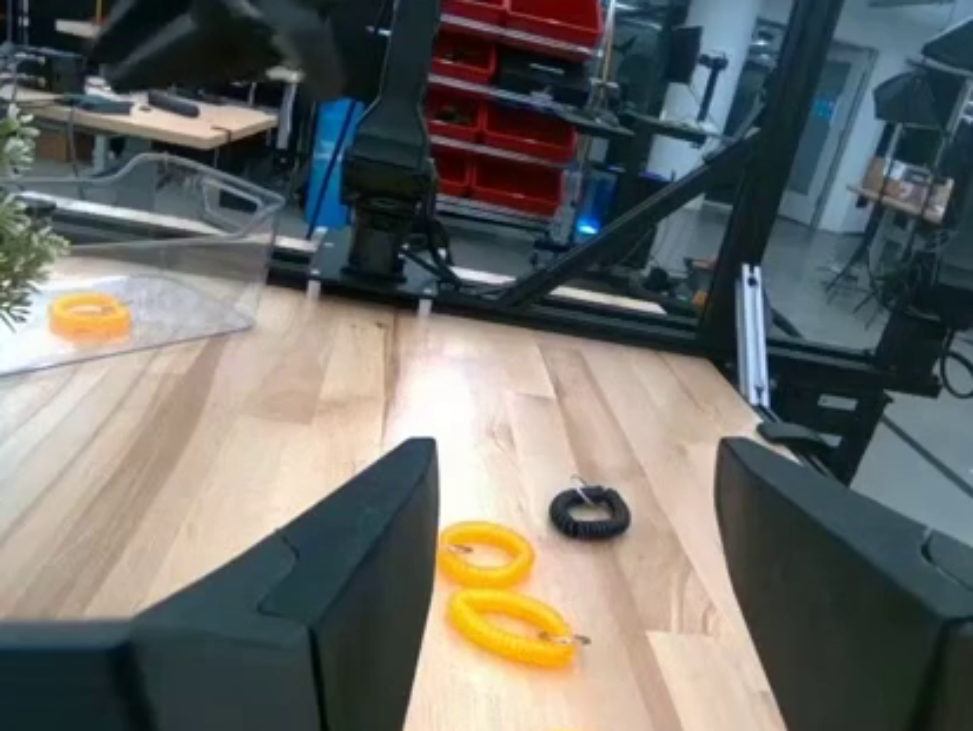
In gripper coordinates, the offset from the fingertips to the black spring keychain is 3.2 cm to the right, 19.9 cm down and 28.6 cm forward.
